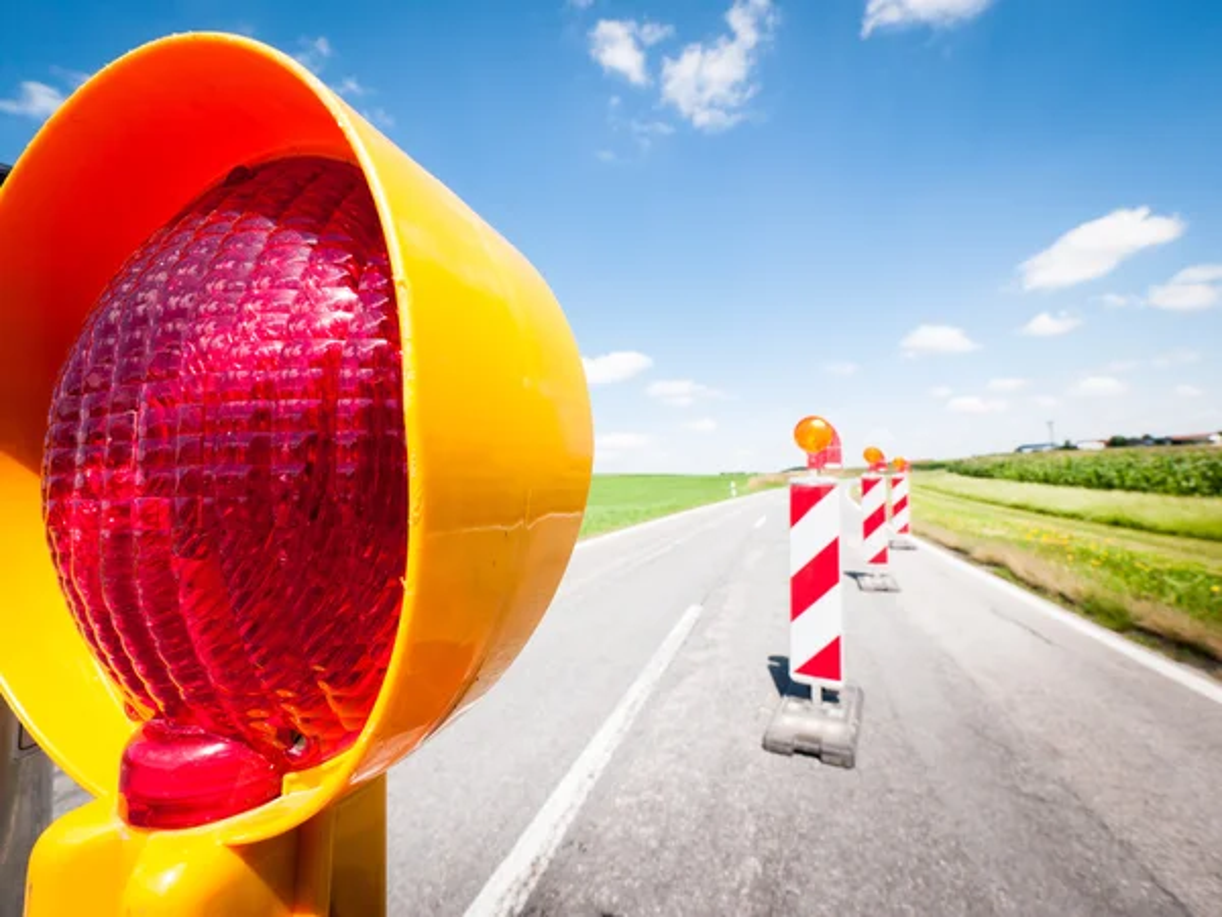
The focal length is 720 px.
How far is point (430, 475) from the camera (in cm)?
89.0
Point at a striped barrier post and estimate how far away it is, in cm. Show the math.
Location: (817, 620)
Edges: (813, 416), (825, 763)
Size in pixels = √((825 − 813)² + (763 − 416)²) = 347 px
True size ≈ 165.0 cm
Depth = focal length × true size ÷ size in pixels = 720 × 165.0 ÷ 347 = 342.4 cm
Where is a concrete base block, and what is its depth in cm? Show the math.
Location: (819, 726)
Edges: (764, 734), (860, 720)
Size in pixels = √((860 − 764)² + (734 − 720)²) = 97 px
True size ≈ 44.6 cm
Depth = focal length × true size ÷ size in pixels = 720 × 44.6 ÷ 97 = 331.1 cm
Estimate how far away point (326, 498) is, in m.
0.94
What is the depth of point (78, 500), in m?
0.97
